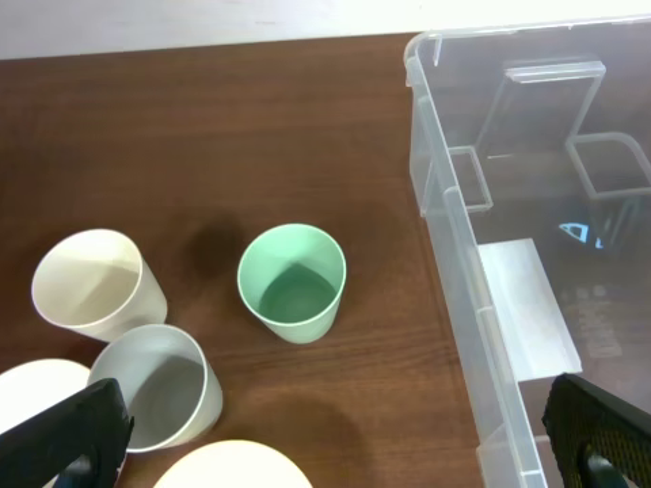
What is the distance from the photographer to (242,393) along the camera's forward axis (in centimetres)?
35.7

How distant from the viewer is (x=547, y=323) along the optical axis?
370mm

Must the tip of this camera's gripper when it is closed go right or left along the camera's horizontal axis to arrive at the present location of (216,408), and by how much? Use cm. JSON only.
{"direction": "left", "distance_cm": 8.1}

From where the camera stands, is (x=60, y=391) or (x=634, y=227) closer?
(x=60, y=391)

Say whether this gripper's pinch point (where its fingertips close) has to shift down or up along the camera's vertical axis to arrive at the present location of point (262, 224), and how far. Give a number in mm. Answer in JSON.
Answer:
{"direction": "up", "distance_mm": 53}

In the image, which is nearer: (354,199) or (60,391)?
(60,391)

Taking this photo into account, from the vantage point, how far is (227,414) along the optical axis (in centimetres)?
35.0

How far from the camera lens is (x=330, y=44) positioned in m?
0.562

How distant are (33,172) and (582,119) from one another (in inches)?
22.66

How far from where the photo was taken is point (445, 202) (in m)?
0.281

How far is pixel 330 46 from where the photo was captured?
0.560m

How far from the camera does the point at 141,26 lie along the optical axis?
0.547 m

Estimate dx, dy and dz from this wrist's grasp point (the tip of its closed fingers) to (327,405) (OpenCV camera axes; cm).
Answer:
(-0.1, 9.4, 25.4)

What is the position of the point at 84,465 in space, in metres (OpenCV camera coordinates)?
(-0.045, 0.041, 0.083)

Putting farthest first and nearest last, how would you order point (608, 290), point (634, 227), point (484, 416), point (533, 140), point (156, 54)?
1. point (156, 54)
2. point (533, 140)
3. point (634, 227)
4. point (608, 290)
5. point (484, 416)

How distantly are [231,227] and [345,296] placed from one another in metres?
0.133

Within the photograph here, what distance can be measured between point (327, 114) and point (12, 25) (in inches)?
15.57

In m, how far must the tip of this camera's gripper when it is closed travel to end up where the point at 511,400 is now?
0.156

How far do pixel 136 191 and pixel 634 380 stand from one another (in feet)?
1.603

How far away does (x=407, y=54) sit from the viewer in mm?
339

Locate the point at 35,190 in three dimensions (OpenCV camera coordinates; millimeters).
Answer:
(-302, -56, 467)

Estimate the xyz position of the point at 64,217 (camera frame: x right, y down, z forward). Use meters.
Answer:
(-0.262, -0.027, 0.449)

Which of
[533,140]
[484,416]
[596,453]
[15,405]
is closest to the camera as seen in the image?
[596,453]

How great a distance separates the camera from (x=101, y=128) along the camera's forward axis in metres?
0.507

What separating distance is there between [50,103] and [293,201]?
33.0 cm

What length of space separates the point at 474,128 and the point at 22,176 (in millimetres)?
474
